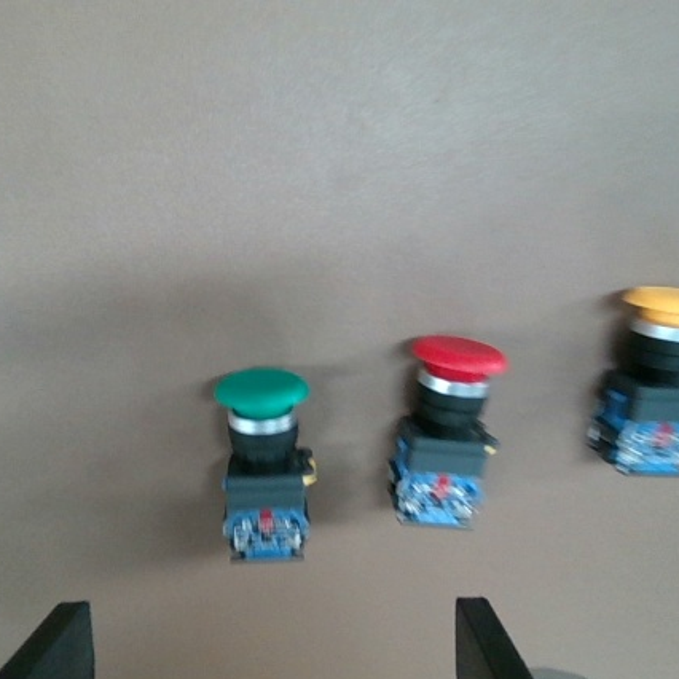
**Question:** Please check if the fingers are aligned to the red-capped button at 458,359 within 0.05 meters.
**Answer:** No.

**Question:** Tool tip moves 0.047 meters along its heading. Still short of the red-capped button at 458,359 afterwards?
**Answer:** Yes.

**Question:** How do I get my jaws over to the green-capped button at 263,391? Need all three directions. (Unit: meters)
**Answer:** I'd say 0.008 meters left, 0.047 meters up and 0.088 meters forward.

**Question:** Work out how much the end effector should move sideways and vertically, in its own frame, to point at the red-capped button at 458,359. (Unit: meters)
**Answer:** To line the gripper up with the red-capped button at 458,359 in its own frame, it should move 0.068 meters right and 0.060 meters up.

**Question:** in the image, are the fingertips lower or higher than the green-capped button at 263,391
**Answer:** The fingertips are lower in the image.

